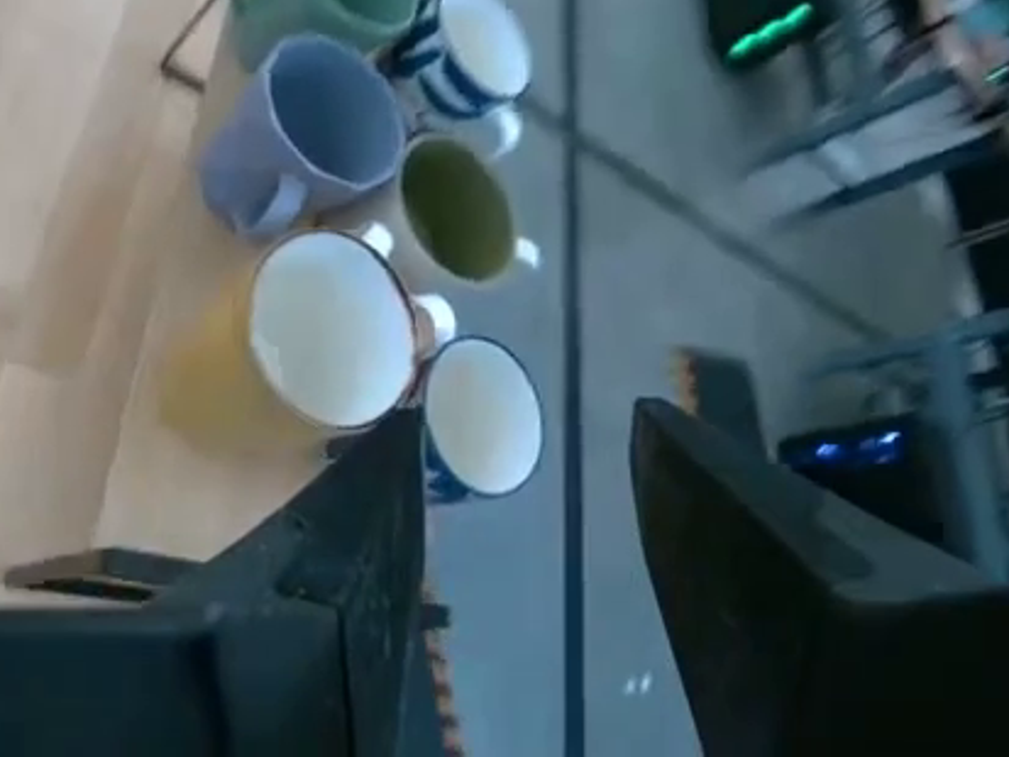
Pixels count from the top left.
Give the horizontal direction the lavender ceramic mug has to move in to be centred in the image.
right
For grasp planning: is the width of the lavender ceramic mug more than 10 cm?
Nope
